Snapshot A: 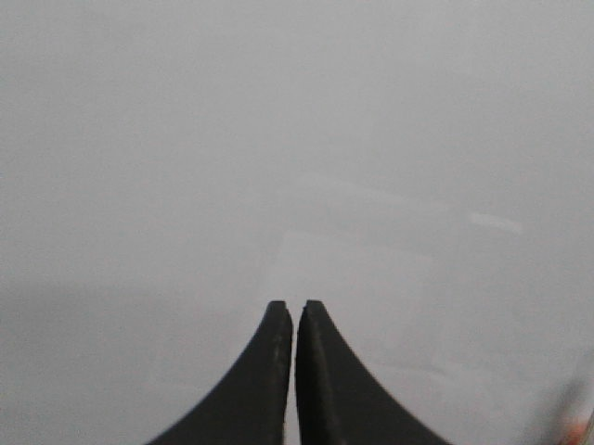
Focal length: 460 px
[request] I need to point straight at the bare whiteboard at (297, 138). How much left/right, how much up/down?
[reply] Adjust 0.2 centimetres right and 3.0 centimetres up.
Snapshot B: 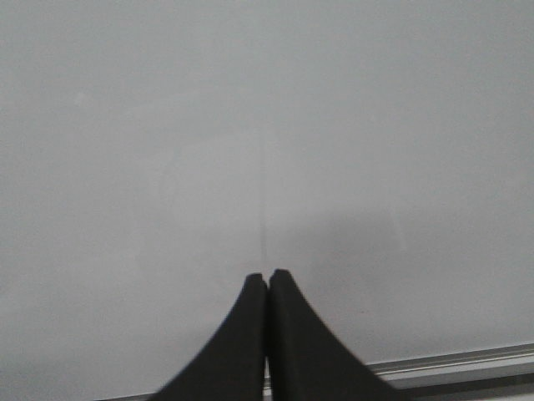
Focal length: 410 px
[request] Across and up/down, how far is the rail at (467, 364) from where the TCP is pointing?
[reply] Move the gripper 10.9 centimetres right and 9.8 centimetres down.
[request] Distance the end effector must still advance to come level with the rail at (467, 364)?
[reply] 8.0 centimetres.
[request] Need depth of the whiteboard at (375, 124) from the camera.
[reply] 19.6 centimetres or so.
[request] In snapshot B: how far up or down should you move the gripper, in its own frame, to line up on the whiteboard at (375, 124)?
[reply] It's 3.2 centimetres up.
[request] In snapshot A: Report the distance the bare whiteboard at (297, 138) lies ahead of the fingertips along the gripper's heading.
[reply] Something like 9.5 centimetres.
